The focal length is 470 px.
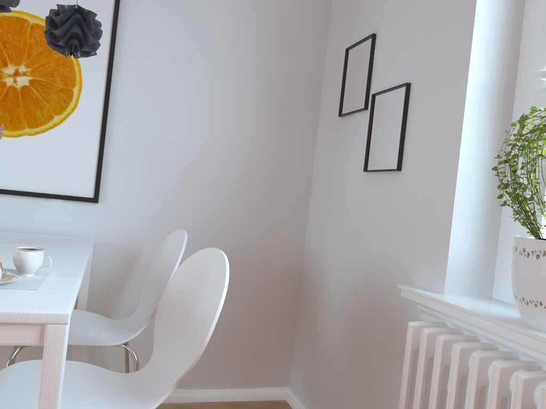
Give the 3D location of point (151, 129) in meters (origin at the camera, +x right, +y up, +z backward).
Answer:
(-0.51, 0.33, -2.23)

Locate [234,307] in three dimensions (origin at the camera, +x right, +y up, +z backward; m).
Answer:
(-0.12, -0.55, -2.39)

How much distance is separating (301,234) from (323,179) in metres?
0.33

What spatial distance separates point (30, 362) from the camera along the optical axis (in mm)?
1405

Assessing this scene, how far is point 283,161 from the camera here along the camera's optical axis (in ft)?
7.99

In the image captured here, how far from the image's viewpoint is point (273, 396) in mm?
2444

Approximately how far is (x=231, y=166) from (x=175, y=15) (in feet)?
2.51

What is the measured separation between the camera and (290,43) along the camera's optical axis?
7.95ft

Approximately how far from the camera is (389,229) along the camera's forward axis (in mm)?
1754

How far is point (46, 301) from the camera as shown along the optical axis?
1000 millimetres

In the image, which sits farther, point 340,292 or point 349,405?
point 340,292

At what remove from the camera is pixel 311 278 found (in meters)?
2.36

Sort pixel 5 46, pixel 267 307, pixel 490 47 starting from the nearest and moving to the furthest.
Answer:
1. pixel 490 47
2. pixel 5 46
3. pixel 267 307

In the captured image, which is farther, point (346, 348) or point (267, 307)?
point (267, 307)

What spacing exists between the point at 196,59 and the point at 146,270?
3.38 ft

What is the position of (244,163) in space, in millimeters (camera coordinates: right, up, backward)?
(-72, 179, -2375)

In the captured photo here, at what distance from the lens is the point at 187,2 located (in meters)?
2.26

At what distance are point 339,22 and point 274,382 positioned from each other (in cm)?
187

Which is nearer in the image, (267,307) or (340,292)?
(340,292)

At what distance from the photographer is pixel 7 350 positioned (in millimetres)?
2088

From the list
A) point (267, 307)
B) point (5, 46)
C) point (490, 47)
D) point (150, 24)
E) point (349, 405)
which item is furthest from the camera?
point (267, 307)

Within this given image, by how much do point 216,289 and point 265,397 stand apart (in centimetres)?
137

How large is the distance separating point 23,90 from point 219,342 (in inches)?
58.7
